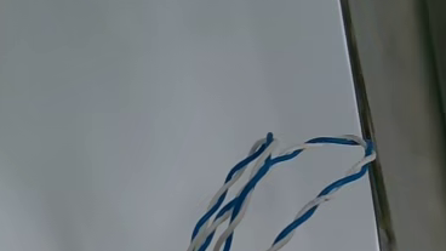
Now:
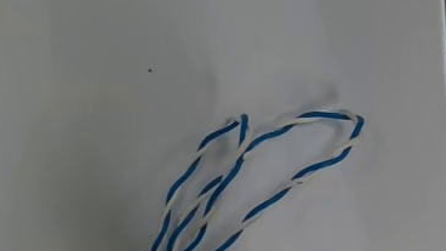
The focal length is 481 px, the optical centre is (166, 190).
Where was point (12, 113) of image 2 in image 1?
[27, 83]
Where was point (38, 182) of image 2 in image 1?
[45, 133]
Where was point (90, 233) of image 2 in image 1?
[83, 170]
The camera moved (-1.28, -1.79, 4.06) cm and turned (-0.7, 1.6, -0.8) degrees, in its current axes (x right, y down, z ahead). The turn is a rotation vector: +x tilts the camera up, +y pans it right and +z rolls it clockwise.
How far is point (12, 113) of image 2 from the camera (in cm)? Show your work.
Match in image 1: (27, 83)
Lens distortion: small
Without the rotation = (27, 83) rotated by (0.7, -1.6, 0.8) degrees = (13, 74)
Shift in y = 74 - 113 = -39 px
Pixels from centre = 74 - 190 = -116 px
Depth = (focal length · move down - pixels from centre · move ahead) / shift = (481 · (-1.79) - (-116) · 4.06) / (-39) = (-860.99 - (-470.96)) / (-39) = -390.03 / (-39) = 10.0 cm
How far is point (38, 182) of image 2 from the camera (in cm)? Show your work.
Match in image 1: (45, 133)
Lens distortion: small
Without the rotation = (45, 133) rotated by (0.7, -1.6, 0.8) degrees = (31, 125)
Shift in y = 125 - 182 = -57 px
Pixels from centre = 125 - 190 = -65 px
Depth = (focal length · move down - pixels from centre · move ahead) / shift = (481 · (-1.79) - (-65) · 4.06) / (-57) = (-860.99 - (-263.9)) / (-57) = -597.09 / (-57) = 10.5 cm
